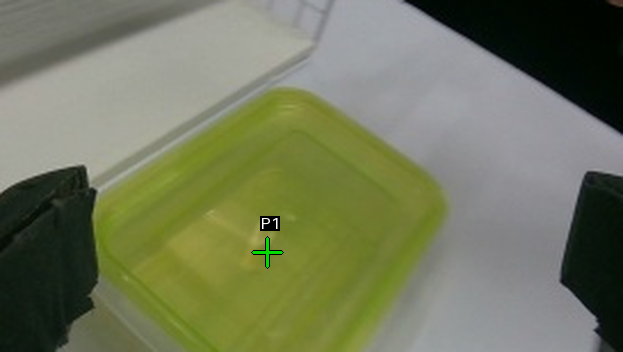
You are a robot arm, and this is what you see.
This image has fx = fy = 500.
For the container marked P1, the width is 111 millimetres.
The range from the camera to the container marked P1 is 251 millimetres.
